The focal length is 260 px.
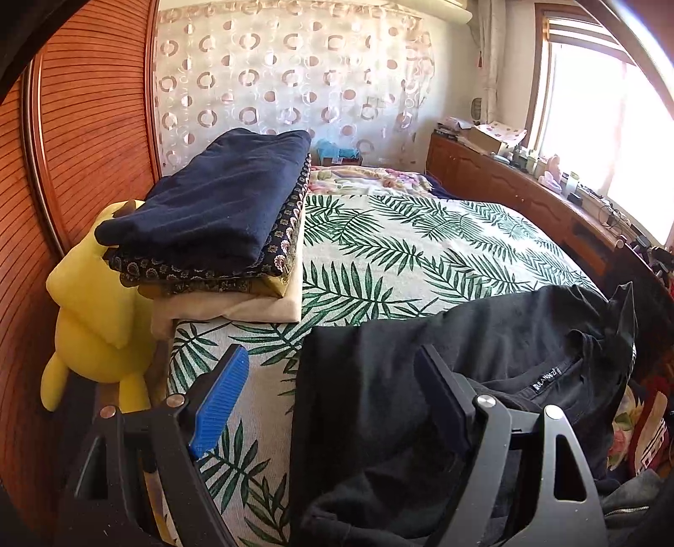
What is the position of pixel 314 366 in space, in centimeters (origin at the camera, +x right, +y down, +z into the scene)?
(-1.1, 5.4, 16.2)

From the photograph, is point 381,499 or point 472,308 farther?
point 472,308

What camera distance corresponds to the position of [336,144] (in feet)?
5.82

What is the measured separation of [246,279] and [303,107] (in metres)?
1.84

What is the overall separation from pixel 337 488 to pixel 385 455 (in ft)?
0.10

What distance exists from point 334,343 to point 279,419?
6.3cm

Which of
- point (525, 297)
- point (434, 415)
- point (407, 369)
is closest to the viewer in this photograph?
point (434, 415)

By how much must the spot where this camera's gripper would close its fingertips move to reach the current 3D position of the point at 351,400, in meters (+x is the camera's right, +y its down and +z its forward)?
(0.012, 0.031, 0.006)

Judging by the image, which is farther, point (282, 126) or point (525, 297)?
point (282, 126)

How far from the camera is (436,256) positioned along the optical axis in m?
0.29

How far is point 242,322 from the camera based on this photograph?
7.99 inches

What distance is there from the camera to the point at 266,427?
142 mm

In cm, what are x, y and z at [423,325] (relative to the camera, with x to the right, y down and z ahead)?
(7.2, 3.2, 19.0)

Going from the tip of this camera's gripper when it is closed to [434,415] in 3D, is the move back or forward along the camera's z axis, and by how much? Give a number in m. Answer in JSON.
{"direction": "back", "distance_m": 0.048}

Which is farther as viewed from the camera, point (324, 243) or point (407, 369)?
point (324, 243)

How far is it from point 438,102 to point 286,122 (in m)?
1.26

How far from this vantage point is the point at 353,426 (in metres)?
0.12

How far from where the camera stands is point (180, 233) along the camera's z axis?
157mm

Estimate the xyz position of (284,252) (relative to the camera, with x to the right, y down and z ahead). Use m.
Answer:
(-0.034, -0.023, 0.189)

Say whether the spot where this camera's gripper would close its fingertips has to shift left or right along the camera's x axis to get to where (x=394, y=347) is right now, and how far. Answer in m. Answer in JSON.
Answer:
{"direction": "right", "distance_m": 0.043}

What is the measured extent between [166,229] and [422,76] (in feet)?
7.29

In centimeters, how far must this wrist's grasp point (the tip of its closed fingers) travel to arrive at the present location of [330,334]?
4.6

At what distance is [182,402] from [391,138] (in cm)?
216.2

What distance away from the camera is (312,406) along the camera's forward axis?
5.68 inches

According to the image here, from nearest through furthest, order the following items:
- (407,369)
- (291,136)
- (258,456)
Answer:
(258,456)
(407,369)
(291,136)

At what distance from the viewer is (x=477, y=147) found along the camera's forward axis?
1.44m

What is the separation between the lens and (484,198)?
147.4 centimetres
